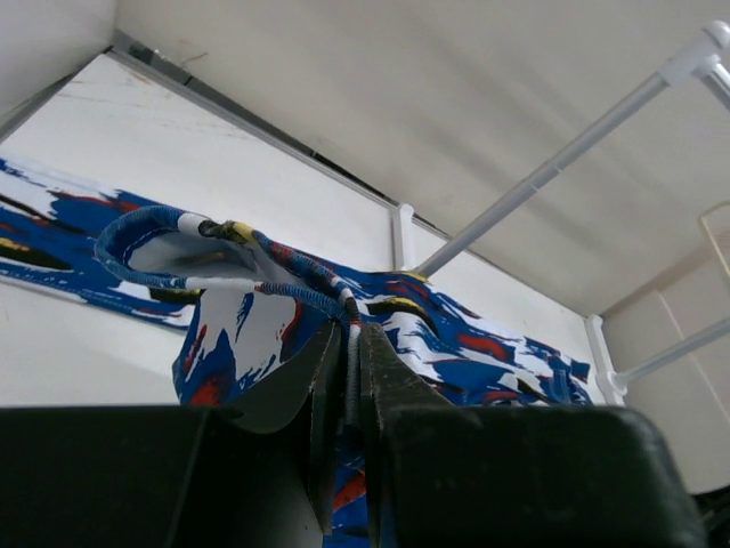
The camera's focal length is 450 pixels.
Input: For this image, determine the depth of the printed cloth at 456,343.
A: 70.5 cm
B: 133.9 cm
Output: A
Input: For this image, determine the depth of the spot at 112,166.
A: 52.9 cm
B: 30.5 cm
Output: A
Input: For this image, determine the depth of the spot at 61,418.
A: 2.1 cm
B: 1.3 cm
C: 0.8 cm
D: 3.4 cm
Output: D
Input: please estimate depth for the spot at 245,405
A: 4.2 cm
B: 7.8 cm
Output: B
